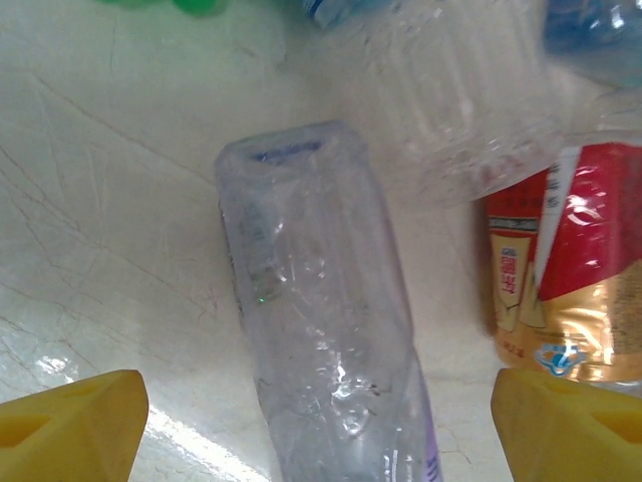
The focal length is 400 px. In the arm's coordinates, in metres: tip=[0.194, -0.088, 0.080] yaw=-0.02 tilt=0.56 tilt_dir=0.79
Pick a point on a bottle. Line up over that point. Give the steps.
Bottle: at (594, 35)
Going straight down, the gripper lands at: (256, 331)
Error right in the picture ≈ 0.143 m
Error up in the picture ≈ 0.119 m
Picture right, in the arm's axes = (cos(yaw), sin(yaw)) = (cos(-0.02), sin(-0.02)) = (1.000, -0.020)
Picture up, in the arm's axes = (-sin(yaw), cos(yaw)) = (0.020, 1.000)
Move = error right · picture right + error up · picture up = 0.143 · (1.000, -0.020) + 0.119 · (0.020, 1.000) = (0.145, 0.116) m
Goal = tip + move = (0.194, -0.088) + (0.145, 0.116) = (0.339, 0.028) m
Distance to move = √(0.145² + 0.116²) = 0.186 m
Lined up already (within 0.02 m)? 0.186 ≥ 0.02, so no
